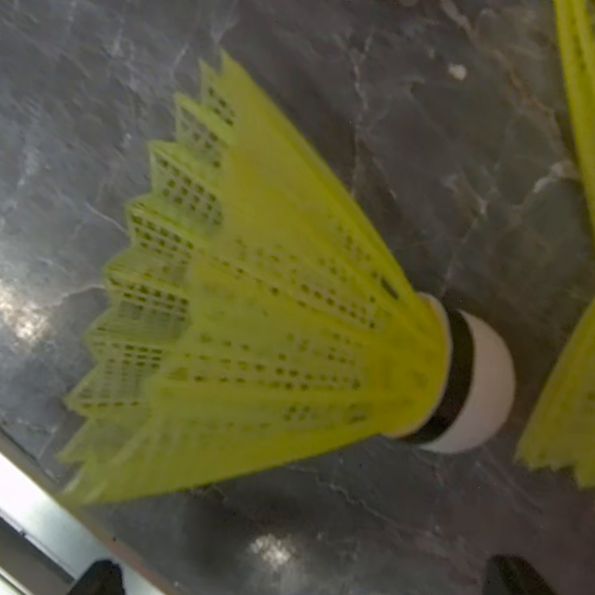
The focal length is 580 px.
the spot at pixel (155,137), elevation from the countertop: 0.0 in.
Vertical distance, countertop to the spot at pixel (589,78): 0.8 in.
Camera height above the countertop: 4.9 in.
